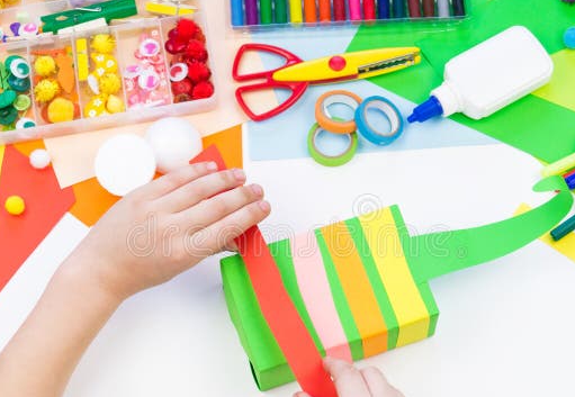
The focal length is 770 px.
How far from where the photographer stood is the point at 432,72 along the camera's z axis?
3.00 feet

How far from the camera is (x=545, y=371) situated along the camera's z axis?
2.53 ft

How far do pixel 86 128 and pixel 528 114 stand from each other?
0.51 metres

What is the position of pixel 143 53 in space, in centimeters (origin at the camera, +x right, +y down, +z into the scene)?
(-17, -17, 92)

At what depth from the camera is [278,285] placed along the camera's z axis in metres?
0.72

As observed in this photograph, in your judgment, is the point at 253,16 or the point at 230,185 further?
the point at 253,16

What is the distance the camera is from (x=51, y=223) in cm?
85

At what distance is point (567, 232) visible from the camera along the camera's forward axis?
822 mm

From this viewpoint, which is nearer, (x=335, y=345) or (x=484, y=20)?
(x=335, y=345)

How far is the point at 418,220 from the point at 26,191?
17.1 inches

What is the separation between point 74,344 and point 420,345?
0.34m

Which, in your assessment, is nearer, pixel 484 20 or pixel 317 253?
pixel 317 253

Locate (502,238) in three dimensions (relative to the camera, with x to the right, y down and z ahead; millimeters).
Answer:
(220, 42, 788)

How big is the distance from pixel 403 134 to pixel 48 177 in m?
0.40

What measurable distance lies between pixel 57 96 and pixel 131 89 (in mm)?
85

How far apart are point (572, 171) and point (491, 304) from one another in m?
0.19

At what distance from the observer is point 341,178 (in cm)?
86

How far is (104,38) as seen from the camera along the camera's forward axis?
0.92 meters

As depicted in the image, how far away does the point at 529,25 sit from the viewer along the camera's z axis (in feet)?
3.07

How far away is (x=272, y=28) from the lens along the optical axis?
940 millimetres

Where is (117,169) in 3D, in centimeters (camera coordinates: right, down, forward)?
(-18, -3, 84)
